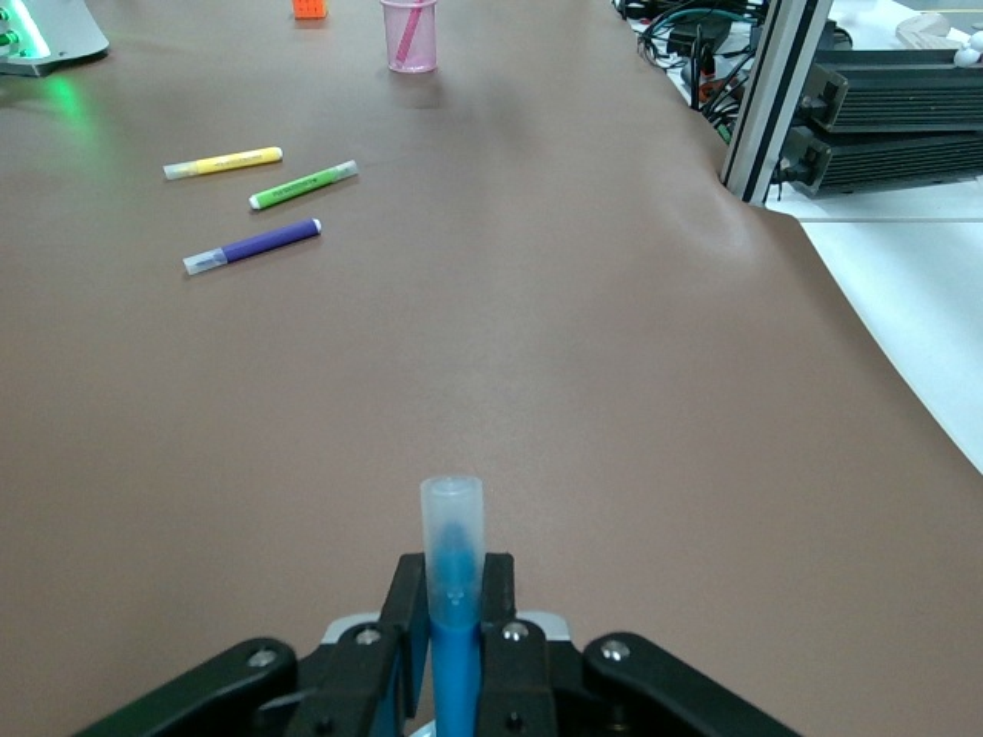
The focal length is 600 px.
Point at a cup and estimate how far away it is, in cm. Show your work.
Position in the image: (410, 23)
Edge pixels: (386, 36), (435, 36)
Size in pixels = 435 - 386 = 49 px
Actual size ~ 7.7 cm
Distance from the camera = focal length * actual size / size in pixels = 600 * 7.7 / 49 = 94.3 cm
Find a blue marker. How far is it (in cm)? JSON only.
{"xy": [452, 498], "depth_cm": 14.5}
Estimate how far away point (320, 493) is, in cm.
37.3
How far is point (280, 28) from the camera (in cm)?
113.4
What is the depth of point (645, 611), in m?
0.321
